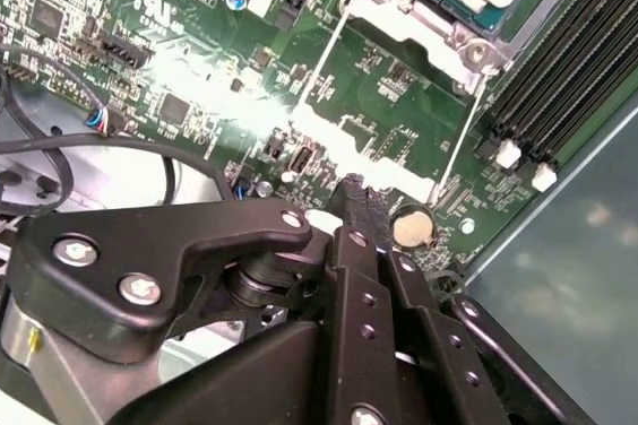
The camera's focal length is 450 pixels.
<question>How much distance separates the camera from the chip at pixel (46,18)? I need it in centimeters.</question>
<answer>~17.8 cm</answer>
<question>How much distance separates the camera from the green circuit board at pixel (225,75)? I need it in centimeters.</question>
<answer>~18.8 cm</answer>
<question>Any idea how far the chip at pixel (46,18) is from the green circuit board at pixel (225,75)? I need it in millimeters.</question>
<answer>~74 mm</answer>
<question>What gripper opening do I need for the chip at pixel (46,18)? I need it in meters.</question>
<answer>~0.012 m</answer>
